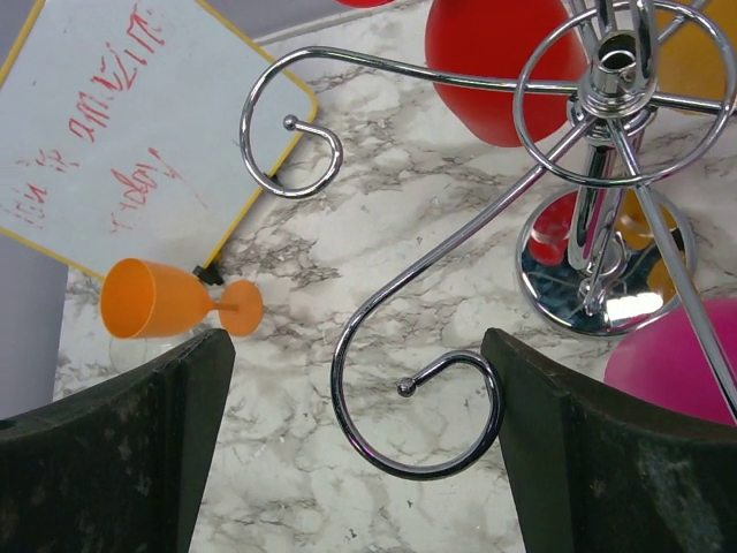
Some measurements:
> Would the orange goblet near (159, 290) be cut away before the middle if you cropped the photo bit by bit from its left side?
yes
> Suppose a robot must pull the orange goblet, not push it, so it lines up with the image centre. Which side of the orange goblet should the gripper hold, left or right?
right
